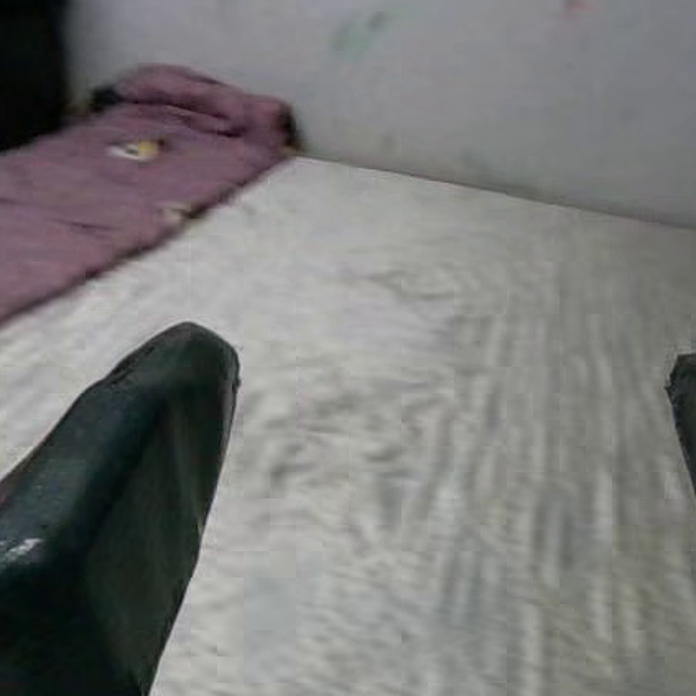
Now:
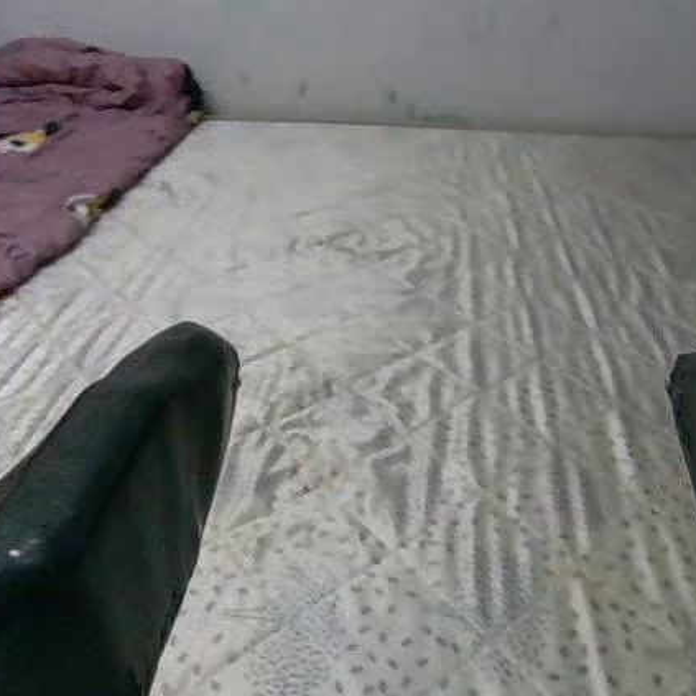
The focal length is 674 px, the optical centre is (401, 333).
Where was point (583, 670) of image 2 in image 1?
[523, 683]
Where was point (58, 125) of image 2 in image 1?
[167, 142]
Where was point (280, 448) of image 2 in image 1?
[299, 445]
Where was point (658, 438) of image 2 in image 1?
[646, 500]
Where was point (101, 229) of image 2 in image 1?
[185, 235]
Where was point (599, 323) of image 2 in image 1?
[614, 391]
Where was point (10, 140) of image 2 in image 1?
[125, 148]
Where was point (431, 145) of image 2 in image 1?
[496, 209]
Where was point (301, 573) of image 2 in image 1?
[292, 551]
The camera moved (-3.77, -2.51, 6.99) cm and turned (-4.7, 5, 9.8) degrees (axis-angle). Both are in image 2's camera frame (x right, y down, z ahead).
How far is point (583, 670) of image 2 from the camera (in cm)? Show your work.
Match in image 1: (523, 683)
Lens distortion: small
Without the rotation = (523, 683) rotated by (4.7, -5, -9.8) degrees = (510, 592)
Shift in y = 592 − 670 = -78 px
Pixels from centre = 592 − 333 = 259 px
Depth = (focal length × move down − pixels from centre × move ahead) ÷ shift = (674 × (-2.51) − 259 × 6.99) ÷ (-78) = (-1691.74 − 1810.41) ÷ (-78) = -3502.15 ÷ (-78) = 44.9 cm
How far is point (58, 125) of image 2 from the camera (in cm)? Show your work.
Match in image 1: (167, 142)
Lens distortion: small
Without the rotation = (167, 142) rotated by (4.7, -5, -9.8) degrees = (56, 124)
Shift in x = 56 − 58 = -2 px, too small to triangulate
Depth by eye ≈ 122.7 cm
